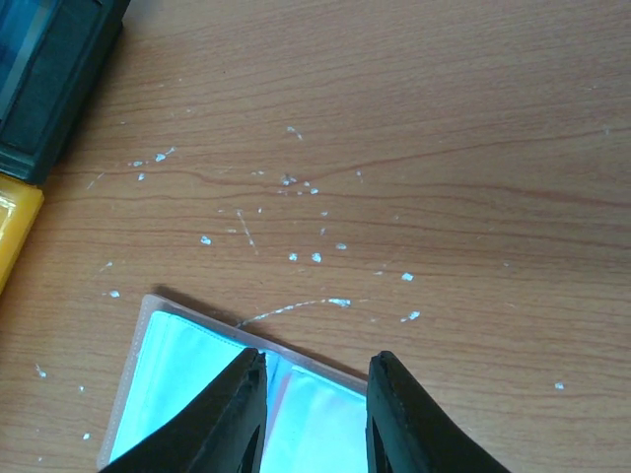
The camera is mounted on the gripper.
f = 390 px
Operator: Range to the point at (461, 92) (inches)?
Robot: 7.1 in
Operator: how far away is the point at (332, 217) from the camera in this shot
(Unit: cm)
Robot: 19.3 cm
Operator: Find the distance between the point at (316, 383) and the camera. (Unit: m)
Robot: 0.179 m
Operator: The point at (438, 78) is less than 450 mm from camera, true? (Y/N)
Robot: Y
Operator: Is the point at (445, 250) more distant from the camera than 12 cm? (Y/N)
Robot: Y
